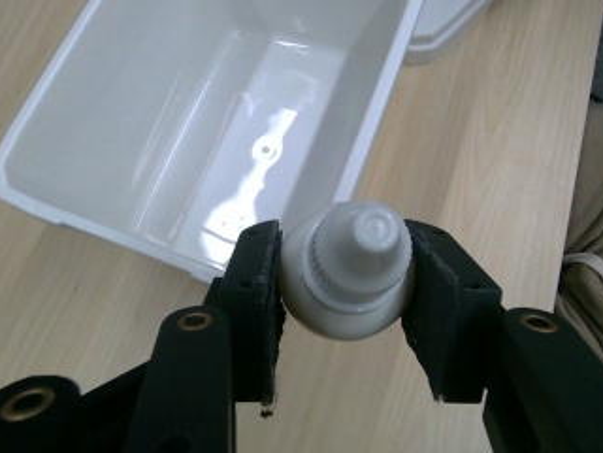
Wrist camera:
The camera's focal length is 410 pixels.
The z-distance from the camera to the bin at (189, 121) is 14.0 inches.
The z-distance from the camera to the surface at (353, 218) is 3.0 inches.
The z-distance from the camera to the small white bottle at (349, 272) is 3.2 inches.
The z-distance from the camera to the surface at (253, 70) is 14.3 inches.
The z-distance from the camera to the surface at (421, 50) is 13.3 inches.
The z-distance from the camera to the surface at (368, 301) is 3.4 inches.
